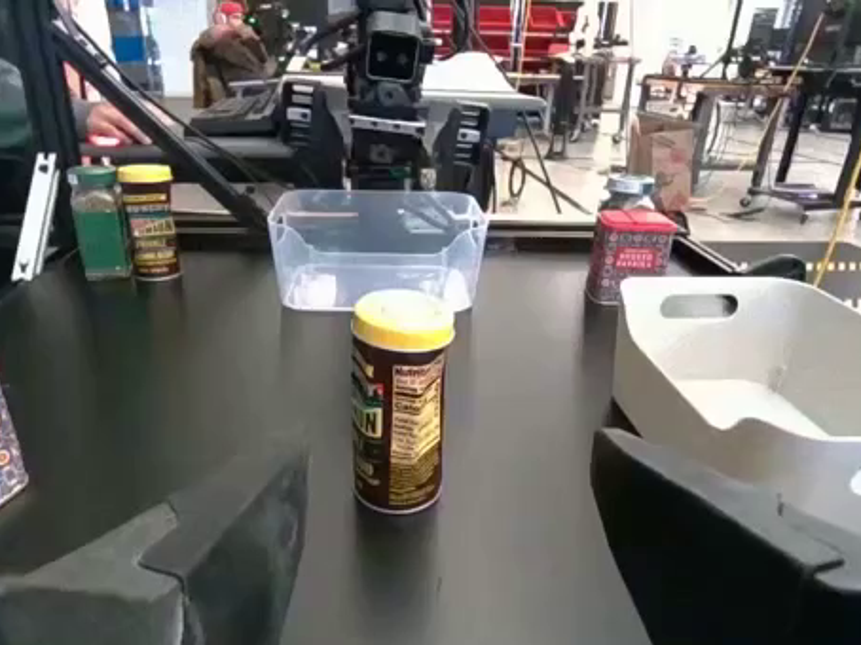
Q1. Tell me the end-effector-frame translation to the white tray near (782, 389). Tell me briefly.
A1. It's 27.1 cm right, 13.1 cm down and 31.5 cm forward.

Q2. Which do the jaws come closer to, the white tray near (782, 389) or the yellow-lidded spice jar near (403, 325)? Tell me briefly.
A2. Looks like the yellow-lidded spice jar.

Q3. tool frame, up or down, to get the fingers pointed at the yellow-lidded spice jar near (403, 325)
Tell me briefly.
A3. It's down in the gripper's frame.

